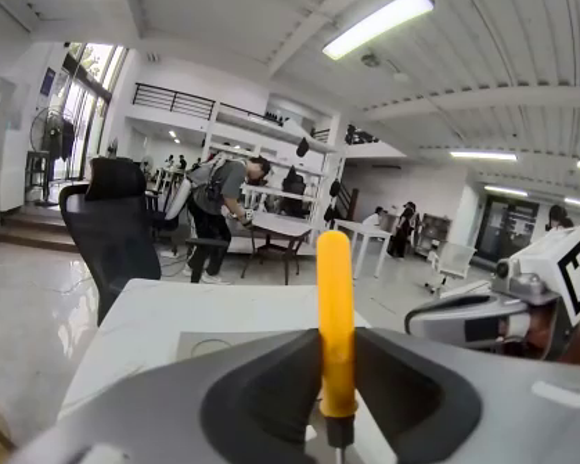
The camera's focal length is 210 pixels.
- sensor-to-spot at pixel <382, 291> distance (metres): 2.72
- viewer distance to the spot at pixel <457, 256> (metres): 2.60
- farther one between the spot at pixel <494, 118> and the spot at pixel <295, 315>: spot at pixel <494, 118>
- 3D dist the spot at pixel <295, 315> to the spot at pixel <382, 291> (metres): 2.57
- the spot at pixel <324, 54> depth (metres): 2.18
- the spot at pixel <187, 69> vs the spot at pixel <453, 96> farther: spot at pixel <187, 69>
